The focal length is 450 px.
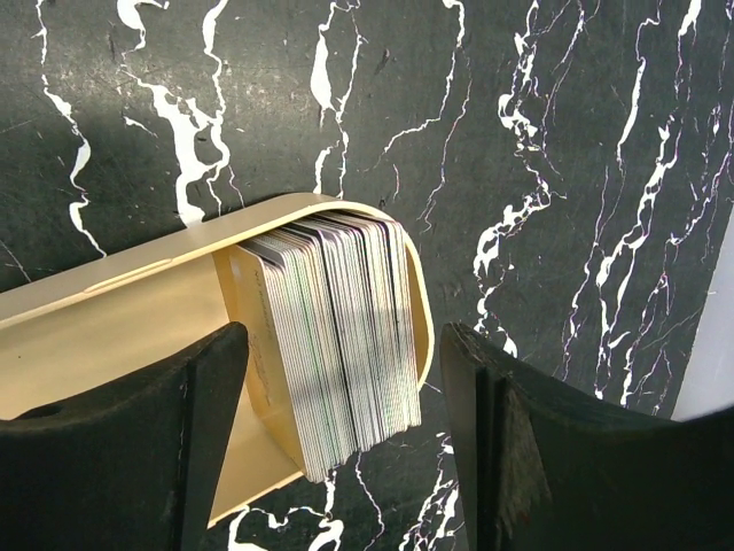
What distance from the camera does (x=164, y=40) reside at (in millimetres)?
154

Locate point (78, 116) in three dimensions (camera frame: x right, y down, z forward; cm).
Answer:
(-9.7, -5.5, 14.9)

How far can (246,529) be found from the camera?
0.228 meters

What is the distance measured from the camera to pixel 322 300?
144 millimetres

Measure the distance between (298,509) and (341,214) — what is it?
0.167m

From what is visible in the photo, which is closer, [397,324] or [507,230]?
[397,324]

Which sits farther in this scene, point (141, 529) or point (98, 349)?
point (98, 349)

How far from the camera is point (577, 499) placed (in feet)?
0.201

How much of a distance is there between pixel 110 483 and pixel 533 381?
7.8cm

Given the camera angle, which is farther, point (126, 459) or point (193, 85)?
point (193, 85)

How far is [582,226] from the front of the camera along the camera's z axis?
0.909ft

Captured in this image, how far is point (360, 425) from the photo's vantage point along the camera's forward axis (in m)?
0.166

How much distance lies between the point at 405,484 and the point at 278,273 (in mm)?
193

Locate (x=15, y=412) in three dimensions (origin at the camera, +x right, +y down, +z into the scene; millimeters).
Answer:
(-131, 49, 166)

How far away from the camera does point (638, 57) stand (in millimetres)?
259

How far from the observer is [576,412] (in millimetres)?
73

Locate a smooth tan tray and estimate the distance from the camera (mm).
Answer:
(115, 302), 169 mm

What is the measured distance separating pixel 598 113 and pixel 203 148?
0.218 meters
